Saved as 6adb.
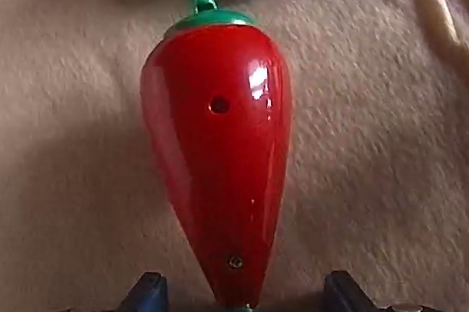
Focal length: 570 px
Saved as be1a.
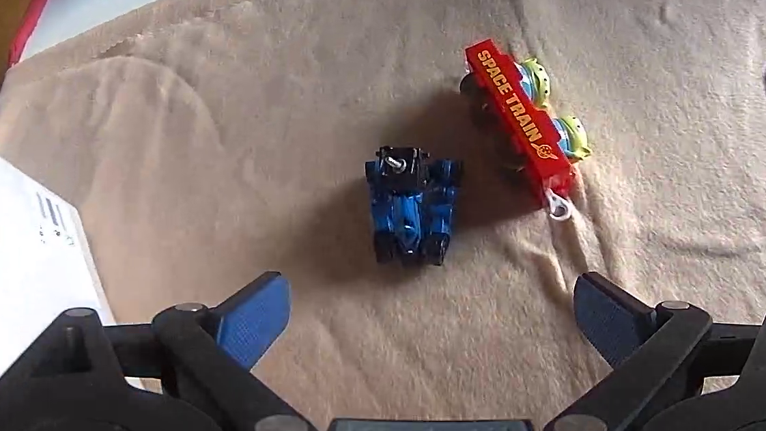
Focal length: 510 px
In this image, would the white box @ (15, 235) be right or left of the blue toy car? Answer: left
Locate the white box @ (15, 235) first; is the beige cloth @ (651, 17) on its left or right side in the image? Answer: right
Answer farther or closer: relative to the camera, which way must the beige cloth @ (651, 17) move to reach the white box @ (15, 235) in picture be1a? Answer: closer
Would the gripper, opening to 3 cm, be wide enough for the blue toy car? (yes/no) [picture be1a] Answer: no
